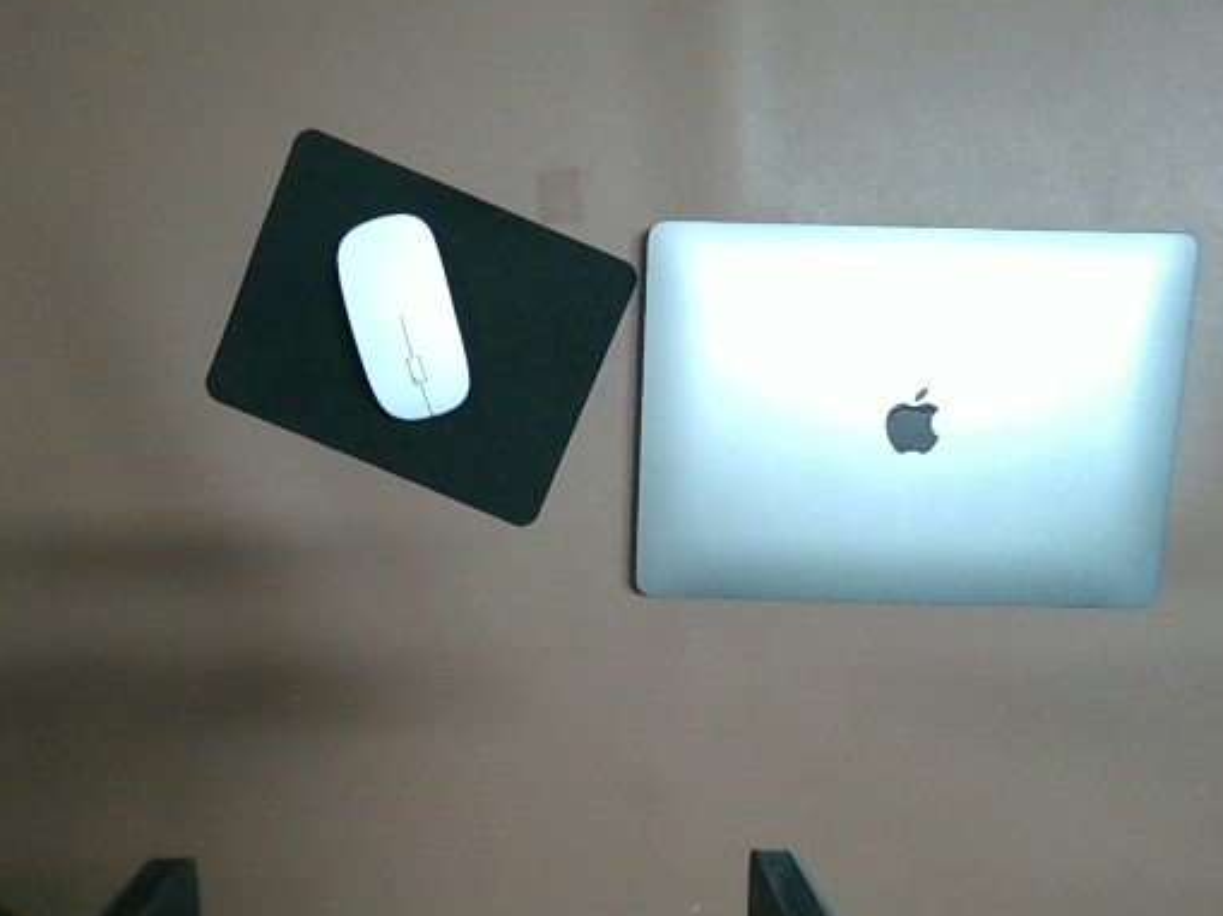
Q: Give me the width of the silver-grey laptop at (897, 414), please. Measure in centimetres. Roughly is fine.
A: Around 21 cm, I'd say.
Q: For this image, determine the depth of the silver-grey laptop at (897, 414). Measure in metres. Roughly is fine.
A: Close to 0.52 m.
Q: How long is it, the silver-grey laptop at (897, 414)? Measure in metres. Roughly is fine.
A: Estimated 0.30 m.
